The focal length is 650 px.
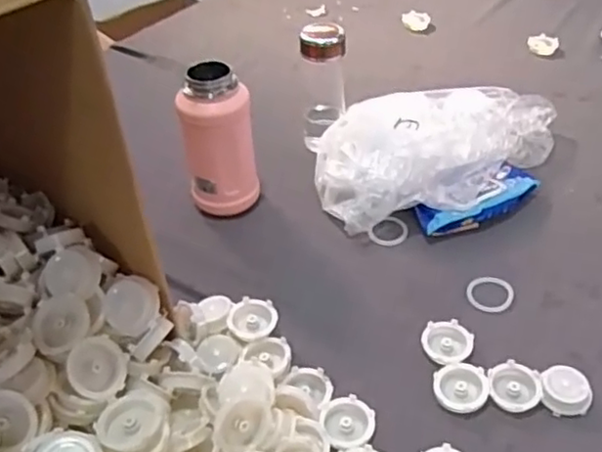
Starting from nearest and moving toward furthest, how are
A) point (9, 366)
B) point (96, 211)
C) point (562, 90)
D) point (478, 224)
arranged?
1. point (9, 366)
2. point (96, 211)
3. point (478, 224)
4. point (562, 90)

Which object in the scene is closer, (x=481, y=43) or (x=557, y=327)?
(x=557, y=327)

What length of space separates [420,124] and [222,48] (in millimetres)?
513

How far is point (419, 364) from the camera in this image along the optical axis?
0.751 m

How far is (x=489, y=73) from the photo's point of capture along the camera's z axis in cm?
130.0

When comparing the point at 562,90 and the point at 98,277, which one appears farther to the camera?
the point at 562,90

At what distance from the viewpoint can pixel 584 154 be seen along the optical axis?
3.435ft

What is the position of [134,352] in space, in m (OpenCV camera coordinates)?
(-0.165, 0.126, 0.655)

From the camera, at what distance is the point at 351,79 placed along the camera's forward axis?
129.7cm

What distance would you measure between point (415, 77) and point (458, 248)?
0.514 m

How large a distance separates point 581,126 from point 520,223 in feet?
0.989

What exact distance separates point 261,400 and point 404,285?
27.0 centimetres

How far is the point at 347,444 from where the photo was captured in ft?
2.204

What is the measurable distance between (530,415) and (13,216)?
23.32 inches

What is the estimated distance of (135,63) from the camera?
134.2 centimetres

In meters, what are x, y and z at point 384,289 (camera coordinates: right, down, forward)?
(0.108, 0.081, 0.841)

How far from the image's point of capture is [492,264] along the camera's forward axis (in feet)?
2.874

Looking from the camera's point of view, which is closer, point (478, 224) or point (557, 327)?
point (557, 327)

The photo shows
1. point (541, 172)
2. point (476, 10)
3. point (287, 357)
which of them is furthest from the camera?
point (476, 10)

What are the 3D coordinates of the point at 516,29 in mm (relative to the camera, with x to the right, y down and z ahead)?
(471, -428, 1411)

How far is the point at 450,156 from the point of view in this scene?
0.933 metres

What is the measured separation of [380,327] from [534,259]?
0.249 meters

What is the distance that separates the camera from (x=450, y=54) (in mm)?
1361
